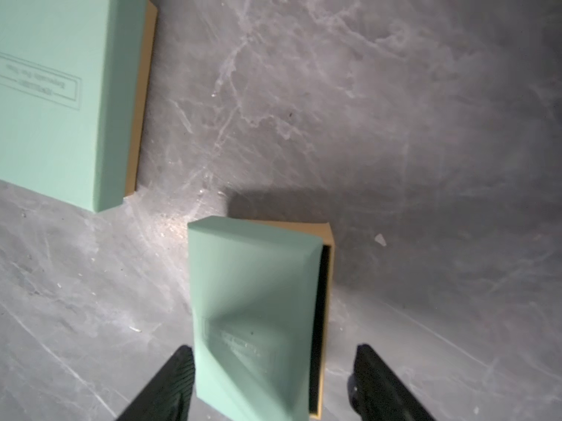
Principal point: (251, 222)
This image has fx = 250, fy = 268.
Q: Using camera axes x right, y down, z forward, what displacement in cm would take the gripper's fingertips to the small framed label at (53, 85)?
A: (-7.4, -9.3, -0.9)
